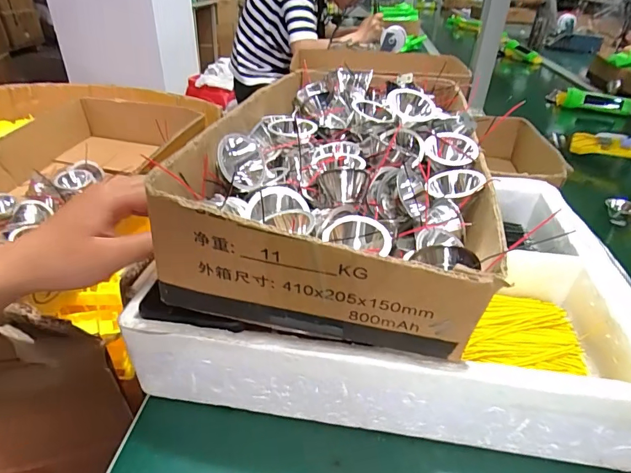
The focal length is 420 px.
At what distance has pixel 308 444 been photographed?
30.2cm

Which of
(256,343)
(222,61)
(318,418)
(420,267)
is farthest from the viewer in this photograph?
(222,61)

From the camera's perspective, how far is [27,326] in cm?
36.6

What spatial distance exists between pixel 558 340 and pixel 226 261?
273mm

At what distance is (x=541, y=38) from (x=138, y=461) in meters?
1.994

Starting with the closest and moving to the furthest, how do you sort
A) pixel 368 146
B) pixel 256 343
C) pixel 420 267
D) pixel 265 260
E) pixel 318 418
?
pixel 420 267 < pixel 265 260 < pixel 256 343 < pixel 318 418 < pixel 368 146

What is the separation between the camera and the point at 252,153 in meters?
0.330

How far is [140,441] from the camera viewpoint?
30.3cm

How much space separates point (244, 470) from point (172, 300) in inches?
5.05

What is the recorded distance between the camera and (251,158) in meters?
0.332

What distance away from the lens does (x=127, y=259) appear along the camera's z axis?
29.9cm

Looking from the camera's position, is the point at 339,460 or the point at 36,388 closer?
the point at 339,460

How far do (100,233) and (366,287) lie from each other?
18.9cm

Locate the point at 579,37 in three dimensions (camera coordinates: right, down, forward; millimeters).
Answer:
(1081, -814, 1687)

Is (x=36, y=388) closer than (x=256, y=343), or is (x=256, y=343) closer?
(x=256, y=343)

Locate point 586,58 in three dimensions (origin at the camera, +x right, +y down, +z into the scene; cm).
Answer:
(113.0, -74.4, 172.1)

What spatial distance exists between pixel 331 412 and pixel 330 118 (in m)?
0.284

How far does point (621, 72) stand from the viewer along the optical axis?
3.817 feet

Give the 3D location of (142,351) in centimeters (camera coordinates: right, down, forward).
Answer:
(-12.3, 8.2, 29.8)

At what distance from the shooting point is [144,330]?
0.948ft

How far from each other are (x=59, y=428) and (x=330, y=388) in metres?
0.360

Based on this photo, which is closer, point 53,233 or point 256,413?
point 53,233

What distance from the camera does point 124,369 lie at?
0.469 meters
